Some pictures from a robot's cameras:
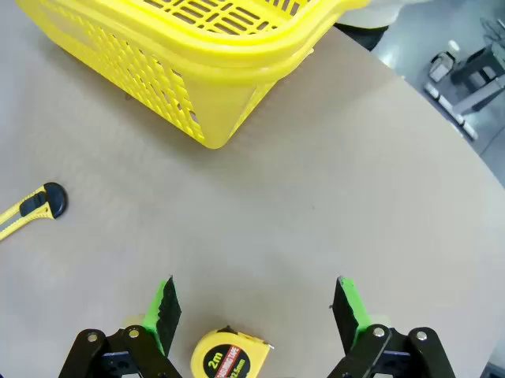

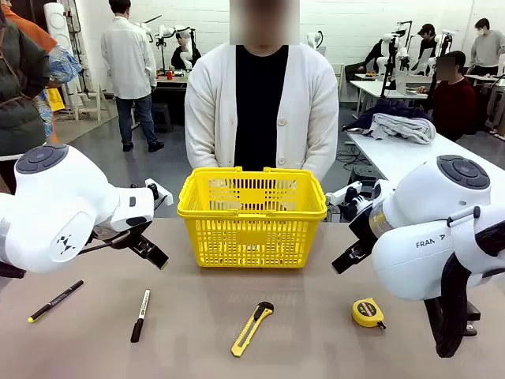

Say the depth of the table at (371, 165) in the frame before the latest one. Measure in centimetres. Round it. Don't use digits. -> twenty-eight centimetres
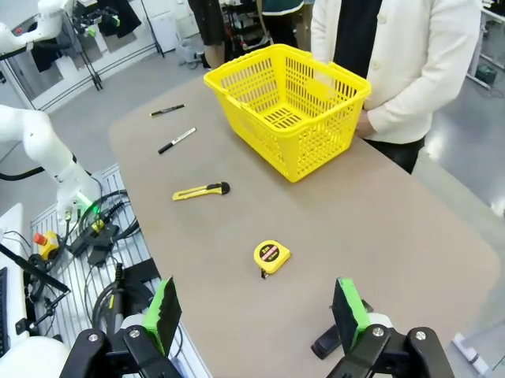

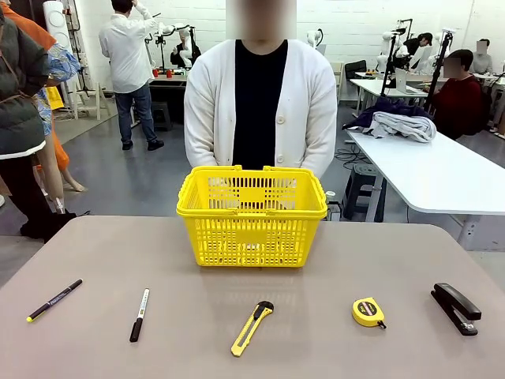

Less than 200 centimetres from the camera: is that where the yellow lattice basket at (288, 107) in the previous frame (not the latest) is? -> yep
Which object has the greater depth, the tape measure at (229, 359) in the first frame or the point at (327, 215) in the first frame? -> the point at (327, 215) in the first frame
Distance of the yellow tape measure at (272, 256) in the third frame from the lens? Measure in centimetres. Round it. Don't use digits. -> fifty-three centimetres
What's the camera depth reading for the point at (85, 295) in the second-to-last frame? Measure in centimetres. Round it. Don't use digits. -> seventy-two centimetres
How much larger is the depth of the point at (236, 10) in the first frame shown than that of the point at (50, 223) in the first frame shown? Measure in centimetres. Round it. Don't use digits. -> seven centimetres
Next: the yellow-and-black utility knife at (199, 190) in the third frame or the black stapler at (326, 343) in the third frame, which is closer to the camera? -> the black stapler
